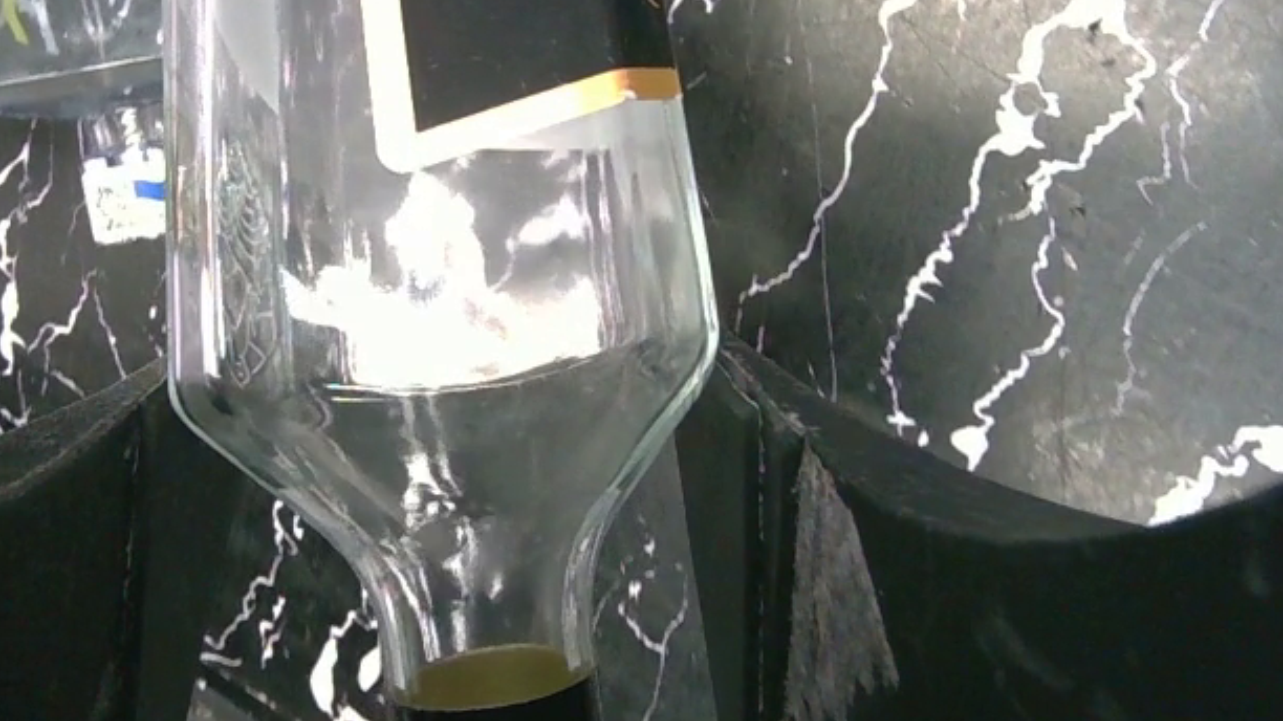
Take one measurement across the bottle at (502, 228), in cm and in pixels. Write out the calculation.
Actual size ≈ 7.0 cm
Endpoints: (167, 232), (700, 226)
Size in pixels = √((700 - 167)² + (232 - 226)²) = 533 px
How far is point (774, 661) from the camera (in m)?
0.099
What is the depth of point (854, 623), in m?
0.077
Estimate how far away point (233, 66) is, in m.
0.116
